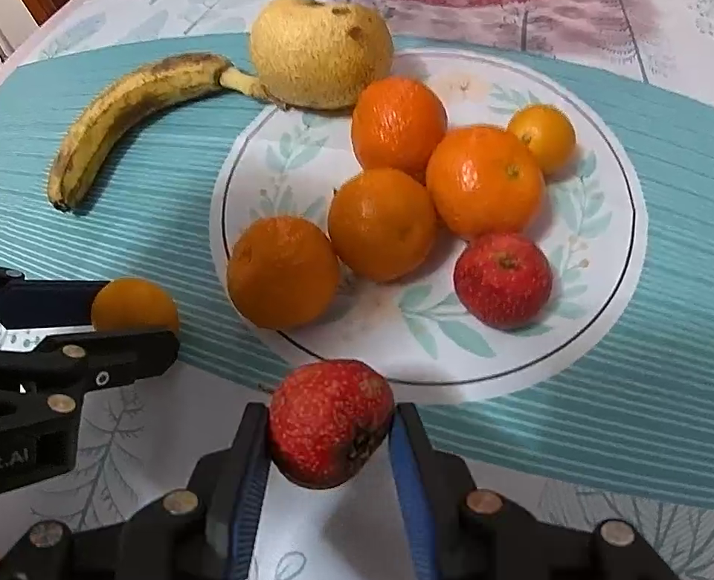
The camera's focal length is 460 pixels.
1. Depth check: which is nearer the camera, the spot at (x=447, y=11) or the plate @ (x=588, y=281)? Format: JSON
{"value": "plate @ (x=588, y=281)"}
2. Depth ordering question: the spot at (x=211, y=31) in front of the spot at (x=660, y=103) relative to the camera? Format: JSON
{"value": false}
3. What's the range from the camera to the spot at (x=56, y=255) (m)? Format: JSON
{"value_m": 0.212}
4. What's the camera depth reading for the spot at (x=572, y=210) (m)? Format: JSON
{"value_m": 0.180}
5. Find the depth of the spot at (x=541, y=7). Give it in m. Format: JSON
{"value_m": 0.260}
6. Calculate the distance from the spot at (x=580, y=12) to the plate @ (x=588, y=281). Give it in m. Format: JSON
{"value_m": 0.230}
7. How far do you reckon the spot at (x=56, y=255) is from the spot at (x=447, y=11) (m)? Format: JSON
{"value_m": 0.293}
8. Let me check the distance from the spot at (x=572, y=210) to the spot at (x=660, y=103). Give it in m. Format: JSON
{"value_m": 0.115}
